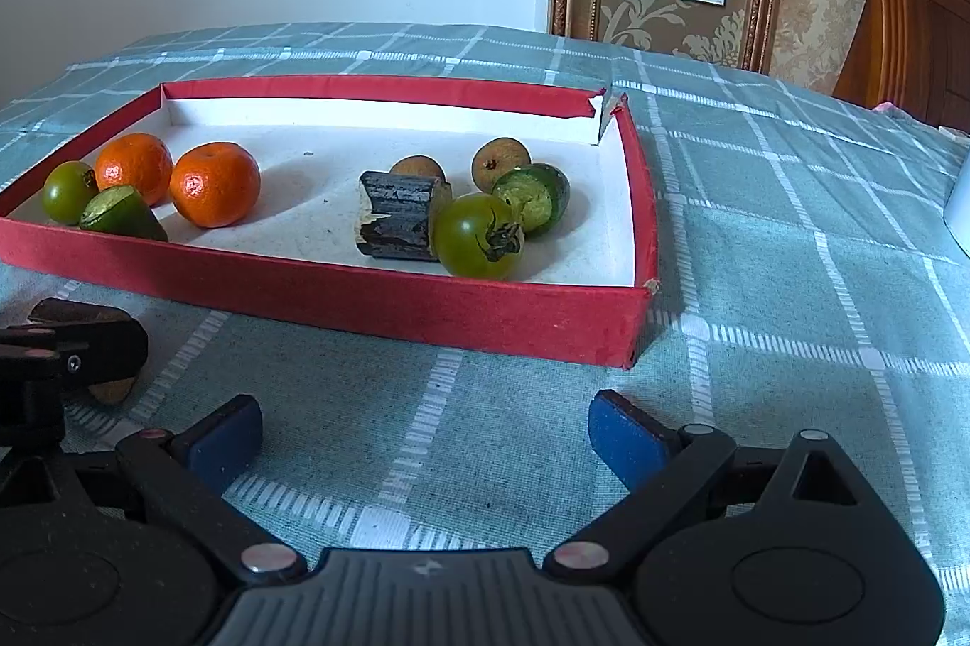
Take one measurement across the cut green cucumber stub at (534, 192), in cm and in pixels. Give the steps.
True size ≈ 2.8 cm
Edge pixels: (516, 169), (558, 220)
Size in pixels = √((558 − 516)² + (220 − 169)²) = 66 px
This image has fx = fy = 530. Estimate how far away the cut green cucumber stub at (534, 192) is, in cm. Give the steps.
Distance = focal length × true size / size in pixels = 530 × 2.8 / 66 = 22.5 cm
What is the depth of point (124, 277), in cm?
19.4
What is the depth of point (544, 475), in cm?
13.9
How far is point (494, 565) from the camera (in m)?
0.055
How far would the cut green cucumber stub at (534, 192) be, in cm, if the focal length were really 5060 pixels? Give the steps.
Distance = focal length × true size / size in pixels = 5060 × 2.8 / 66 = 214.7 cm
